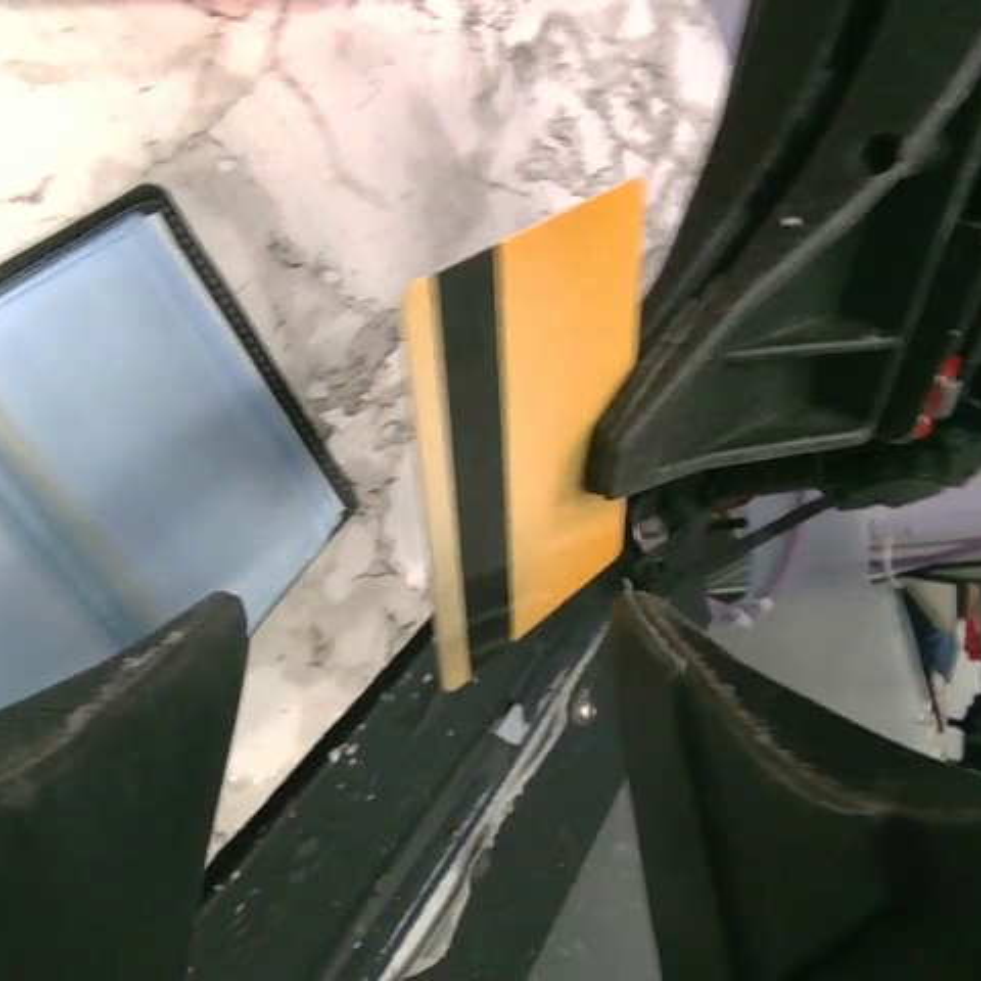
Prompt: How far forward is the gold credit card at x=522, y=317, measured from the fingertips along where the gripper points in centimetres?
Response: 3.0 centimeters.

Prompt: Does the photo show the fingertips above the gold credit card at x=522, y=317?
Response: No.

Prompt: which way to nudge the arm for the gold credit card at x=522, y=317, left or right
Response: Right.

